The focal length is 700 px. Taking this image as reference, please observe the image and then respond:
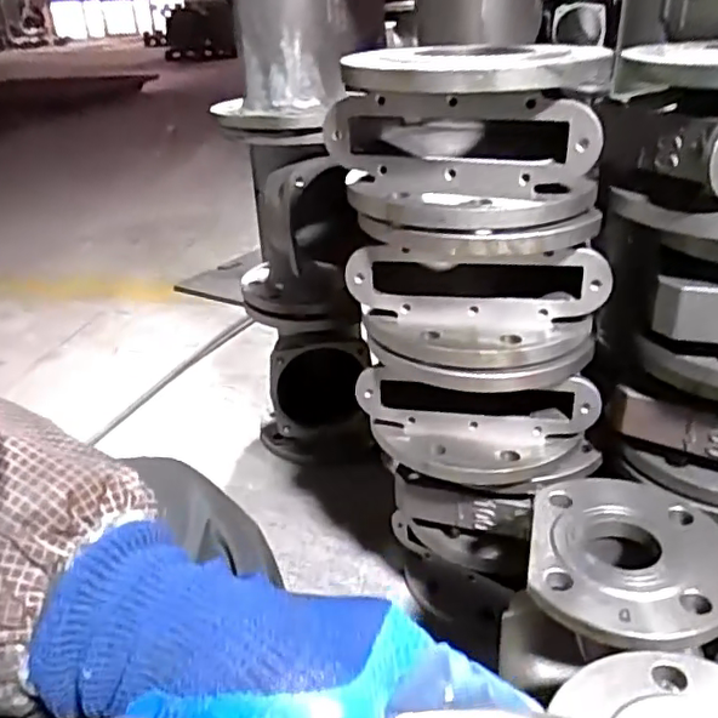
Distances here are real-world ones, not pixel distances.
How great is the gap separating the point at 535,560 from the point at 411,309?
0.241 m

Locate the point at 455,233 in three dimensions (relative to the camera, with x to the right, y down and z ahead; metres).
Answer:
(0.072, -0.094, 0.526)

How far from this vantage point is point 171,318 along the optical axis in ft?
5.402

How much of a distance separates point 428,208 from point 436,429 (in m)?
0.234

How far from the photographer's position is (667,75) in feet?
1.432

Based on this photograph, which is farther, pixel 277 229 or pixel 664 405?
pixel 277 229

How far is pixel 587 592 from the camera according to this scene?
0.471 metres

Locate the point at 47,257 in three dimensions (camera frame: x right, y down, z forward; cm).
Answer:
(-99.4, -32.4, 224.0)

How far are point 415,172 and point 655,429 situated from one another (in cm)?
30.7

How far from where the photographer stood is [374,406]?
0.684m

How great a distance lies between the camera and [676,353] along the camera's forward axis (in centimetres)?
55.2

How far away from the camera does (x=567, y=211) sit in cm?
53.8

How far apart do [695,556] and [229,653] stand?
40.6 centimetres

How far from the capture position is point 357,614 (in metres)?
0.229

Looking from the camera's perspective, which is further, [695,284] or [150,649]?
[695,284]

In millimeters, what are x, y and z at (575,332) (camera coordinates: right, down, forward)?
(185, -22, 598)

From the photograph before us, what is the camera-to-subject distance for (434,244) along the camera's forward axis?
537 millimetres

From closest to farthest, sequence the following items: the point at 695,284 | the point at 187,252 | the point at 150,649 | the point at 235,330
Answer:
the point at 150,649 < the point at 695,284 < the point at 235,330 < the point at 187,252

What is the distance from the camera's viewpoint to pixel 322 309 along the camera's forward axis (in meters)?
0.952

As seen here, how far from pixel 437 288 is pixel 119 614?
0.444 m

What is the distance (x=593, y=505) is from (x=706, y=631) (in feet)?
0.405

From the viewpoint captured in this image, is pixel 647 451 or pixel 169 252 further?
pixel 169 252

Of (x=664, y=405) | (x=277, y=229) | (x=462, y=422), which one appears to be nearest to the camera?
(x=664, y=405)
